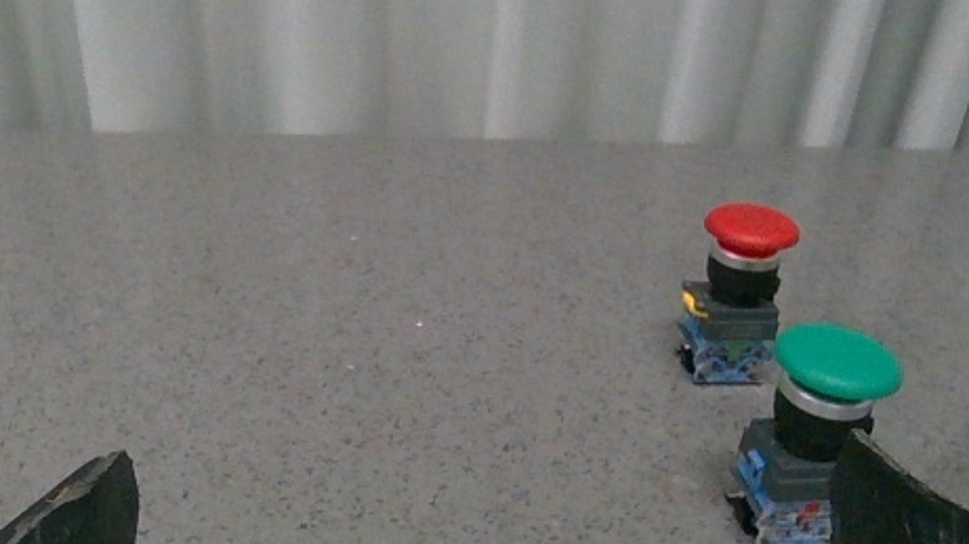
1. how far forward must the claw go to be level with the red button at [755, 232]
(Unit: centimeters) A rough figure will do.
24
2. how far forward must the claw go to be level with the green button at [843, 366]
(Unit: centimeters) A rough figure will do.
14
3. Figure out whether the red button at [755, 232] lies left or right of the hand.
right
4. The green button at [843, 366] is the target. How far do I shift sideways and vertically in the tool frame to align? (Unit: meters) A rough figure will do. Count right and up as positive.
(+0.13, -0.08)
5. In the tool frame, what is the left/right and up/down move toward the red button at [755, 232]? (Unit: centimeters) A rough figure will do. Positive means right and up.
(+14, -8)
